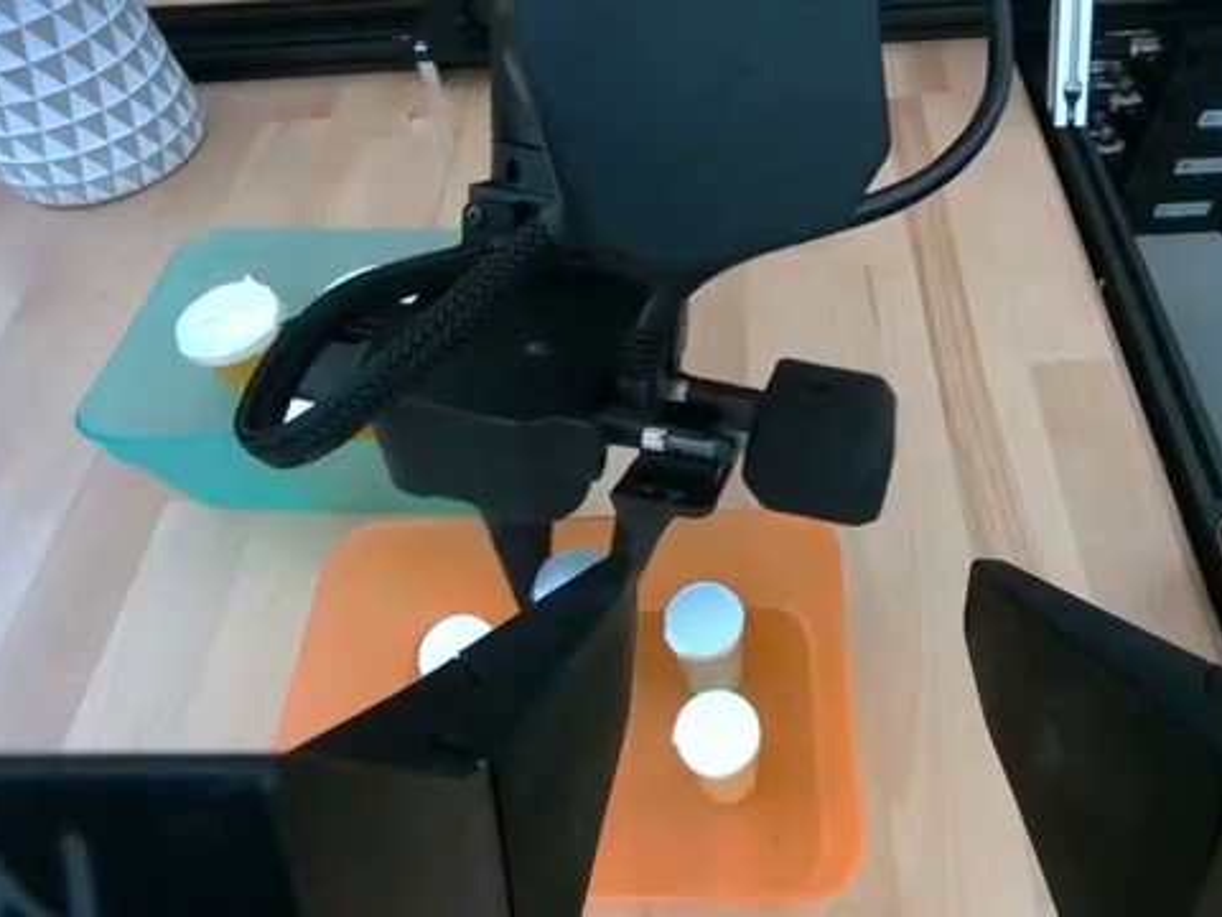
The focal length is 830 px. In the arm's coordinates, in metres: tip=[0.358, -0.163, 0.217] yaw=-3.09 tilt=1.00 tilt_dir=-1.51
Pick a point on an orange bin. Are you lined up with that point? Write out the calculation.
Orange bin: pixel (765, 852)
Where the gripper would land if it went straight down: (764, 910)
Offset right in the picture ≈ 0.001 m
Offset up in the picture ≈ 0.019 m
Picture right, in the arm's axes = (cos(yaw), sin(yaw)) = (cos(-3.09), sin(-3.09)) = (-0.999, -0.052)
Picture up, in the arm's axes = (-sin(yaw), cos(yaw)) = (0.052, -0.999)
Move = offset right × picture right + offset up × picture up = 0.001 × (-0.999, -0.052) + 0.019 × (0.052, -0.999) = (0.000, -0.019) m
New position = tip + move = (0.358, -0.163) + (0.000, -0.019) = (0.358, -0.182) m
Length of the move = √(0.000² + (-0.019)²) = 0.019 m
Lined up (within 0.02 m)? 0.019 < 0.02, so yes
